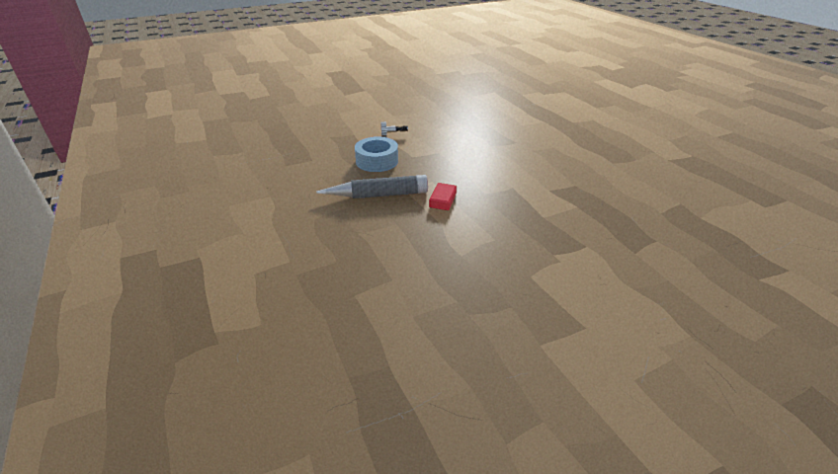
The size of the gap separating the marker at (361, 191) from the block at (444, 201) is 0.7 centimeters.
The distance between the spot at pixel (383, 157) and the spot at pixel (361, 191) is 6.4 centimeters.
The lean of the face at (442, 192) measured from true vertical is 90 deg.
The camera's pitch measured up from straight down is 53 deg.
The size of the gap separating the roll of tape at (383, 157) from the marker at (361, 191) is 3.8 centimeters.
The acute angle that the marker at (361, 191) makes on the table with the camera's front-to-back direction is 81 deg.
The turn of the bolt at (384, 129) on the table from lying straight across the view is 7 deg.
